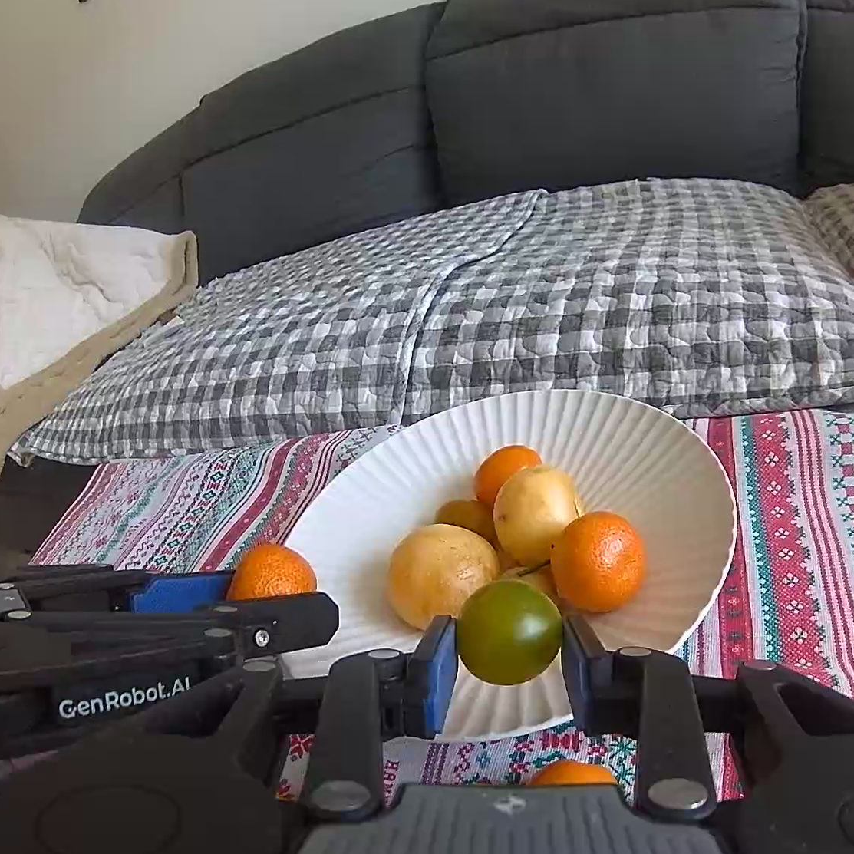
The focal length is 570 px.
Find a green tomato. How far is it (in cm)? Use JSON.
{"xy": [510, 631], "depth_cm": 13.3}
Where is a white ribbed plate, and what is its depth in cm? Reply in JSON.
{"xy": [634, 461], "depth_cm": 27.5}
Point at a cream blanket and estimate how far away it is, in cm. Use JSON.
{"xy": [37, 301], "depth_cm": 87.1}
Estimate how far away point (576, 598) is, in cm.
21.1
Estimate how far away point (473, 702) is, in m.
0.193
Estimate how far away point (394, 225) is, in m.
0.779
